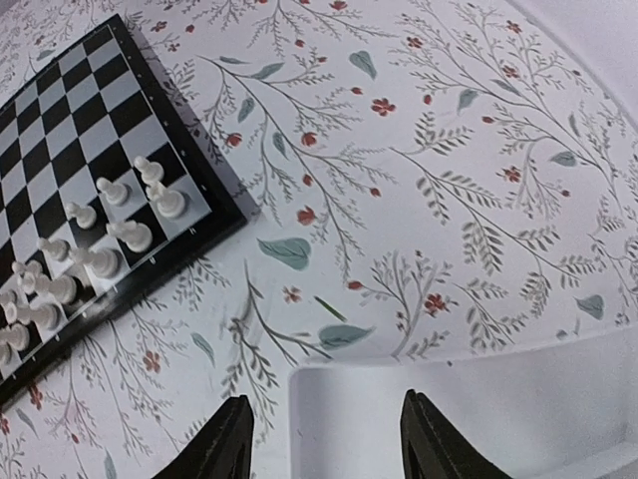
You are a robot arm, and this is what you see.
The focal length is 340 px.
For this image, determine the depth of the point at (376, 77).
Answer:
240 mm.
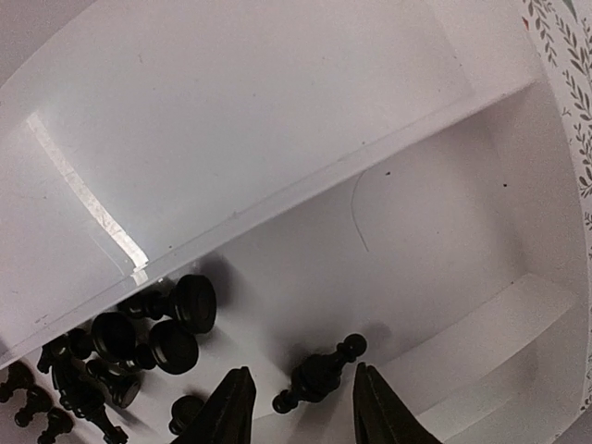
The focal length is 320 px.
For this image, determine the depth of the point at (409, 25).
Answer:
91 mm.
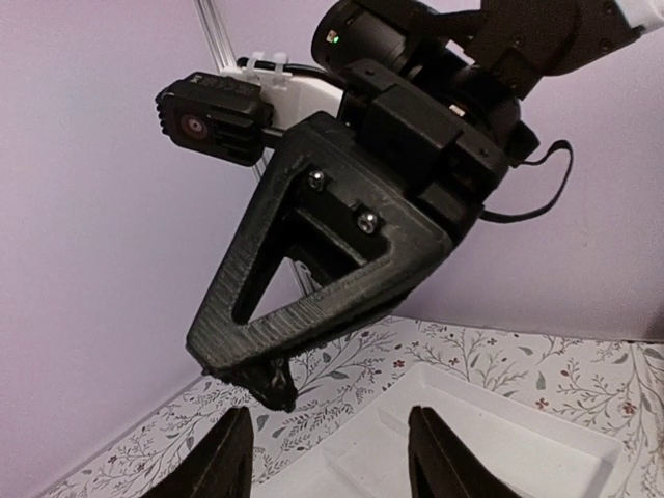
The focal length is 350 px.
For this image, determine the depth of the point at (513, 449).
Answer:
281 mm.
